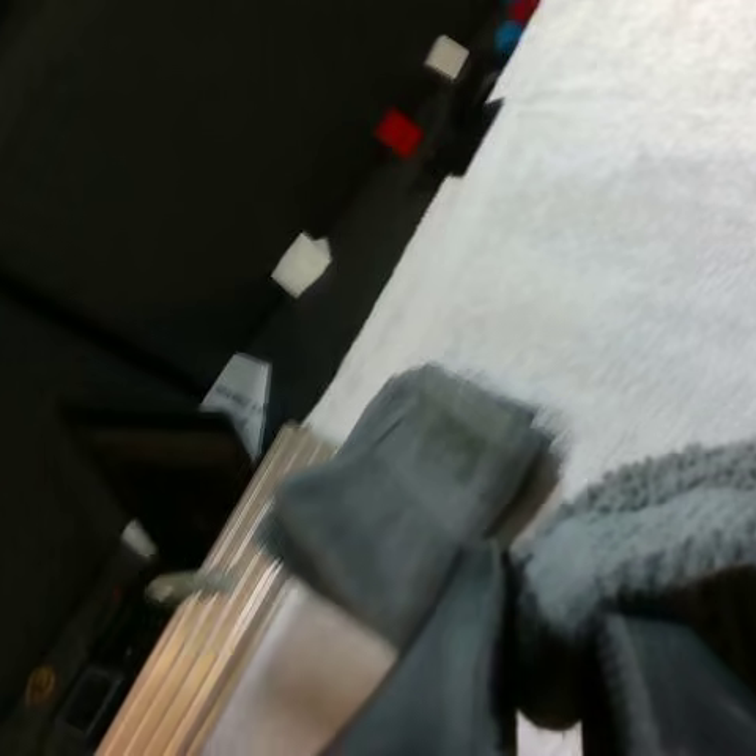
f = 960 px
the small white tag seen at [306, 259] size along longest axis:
0.081 m
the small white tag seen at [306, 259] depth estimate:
1.212 m
